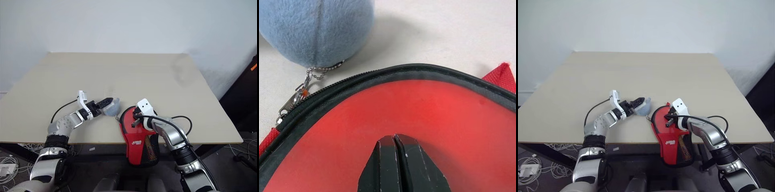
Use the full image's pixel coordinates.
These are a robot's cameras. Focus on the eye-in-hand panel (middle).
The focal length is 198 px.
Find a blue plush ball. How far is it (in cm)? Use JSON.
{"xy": [313, 28], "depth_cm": 10.9}
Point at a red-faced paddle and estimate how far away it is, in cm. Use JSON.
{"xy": [423, 119], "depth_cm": 11.2}
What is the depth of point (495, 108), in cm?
11.6
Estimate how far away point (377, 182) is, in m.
0.066
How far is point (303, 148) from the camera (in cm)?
10.2
